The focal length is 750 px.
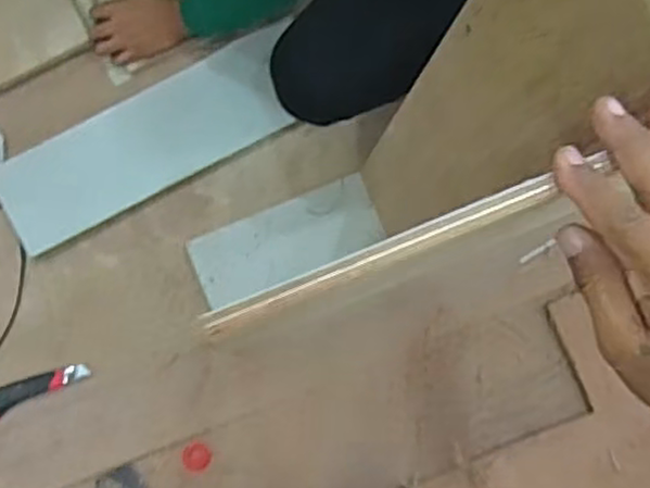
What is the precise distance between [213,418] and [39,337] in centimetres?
29.6

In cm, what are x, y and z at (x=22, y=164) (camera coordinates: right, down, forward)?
(-47.5, -12.3, 113.2)

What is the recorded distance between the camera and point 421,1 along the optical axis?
3.322 ft

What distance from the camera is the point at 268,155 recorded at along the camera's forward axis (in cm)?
119.9

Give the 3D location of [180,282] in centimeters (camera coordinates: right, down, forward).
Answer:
(-22.6, 6.1, 114.0)

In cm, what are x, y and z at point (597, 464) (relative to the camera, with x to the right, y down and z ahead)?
(40.7, 34.2, 120.2)

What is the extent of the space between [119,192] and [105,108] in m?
0.143

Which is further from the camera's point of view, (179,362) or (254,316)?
(179,362)

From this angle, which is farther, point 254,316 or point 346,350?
point 346,350

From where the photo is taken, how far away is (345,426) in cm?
111.7

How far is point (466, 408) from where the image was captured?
1.197 m

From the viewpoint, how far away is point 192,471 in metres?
1.116

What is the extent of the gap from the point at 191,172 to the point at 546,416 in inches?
26.31

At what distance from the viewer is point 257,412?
111.7cm

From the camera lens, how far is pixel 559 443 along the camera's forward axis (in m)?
1.211

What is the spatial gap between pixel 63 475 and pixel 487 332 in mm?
692

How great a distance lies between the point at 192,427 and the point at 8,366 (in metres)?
0.301

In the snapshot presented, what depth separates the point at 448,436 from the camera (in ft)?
3.876

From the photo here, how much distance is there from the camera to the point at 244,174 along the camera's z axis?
118.1 cm

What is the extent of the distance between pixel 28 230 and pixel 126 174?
6.86 inches
